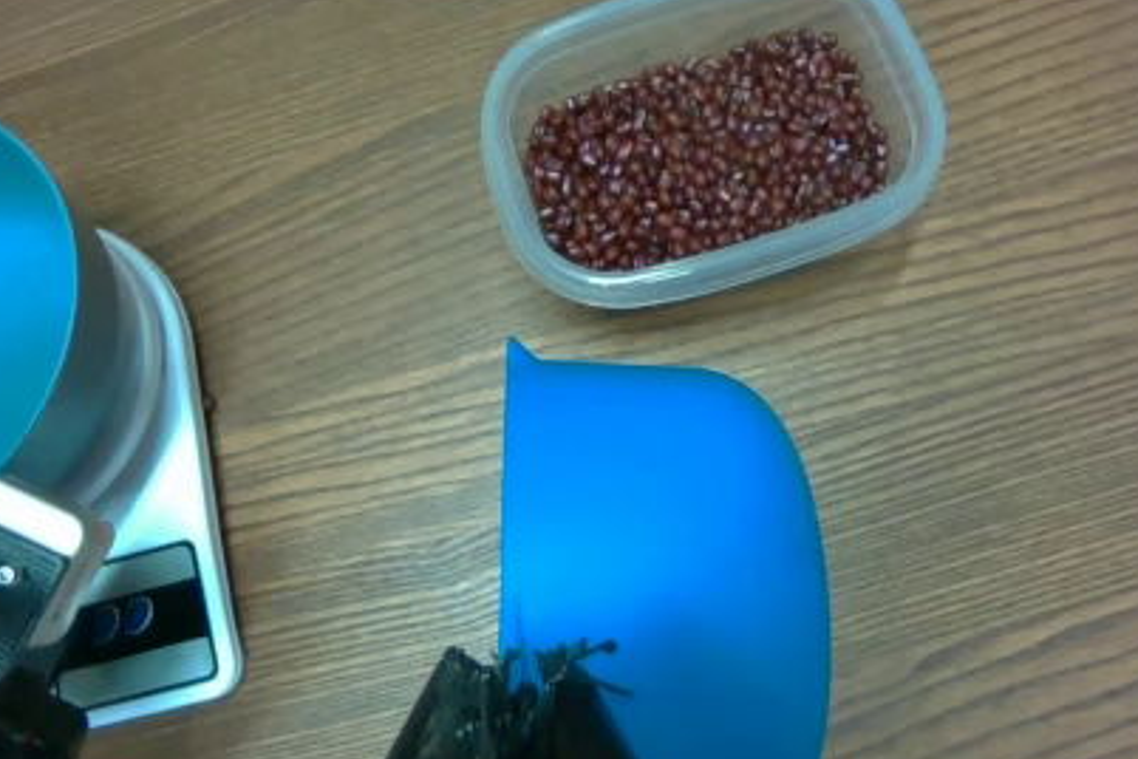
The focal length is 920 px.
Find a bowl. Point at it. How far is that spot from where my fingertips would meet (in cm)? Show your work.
Where the fingertips would meet: pixel (533, 708), depth ~ 9.5 cm
Bowl: pixel (697, 12), depth ~ 35.4 cm
Ahead = object depth - fingertip depth = 35.4 - 9.5 = 25.9 cm
Right of the fingertips ~ 6.3 cm
Down from the fingertips ~ -17.3 cm
Distance = sqrt(ahead**2 + right**2 + down**2) = sqrt(25.9**2 + 6.3**2 + (-17.3)**2) = 31.8 cm
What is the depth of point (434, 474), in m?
0.38
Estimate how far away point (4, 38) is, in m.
0.47
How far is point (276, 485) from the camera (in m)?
0.39
